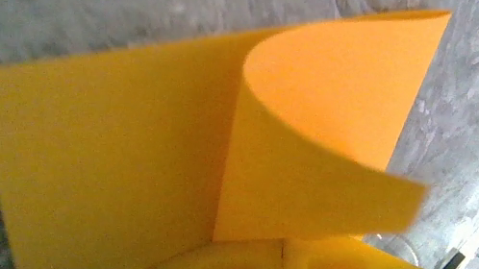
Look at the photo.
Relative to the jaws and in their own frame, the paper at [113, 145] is 2.6 cm left, 3.9 cm up and 2.0 cm back.
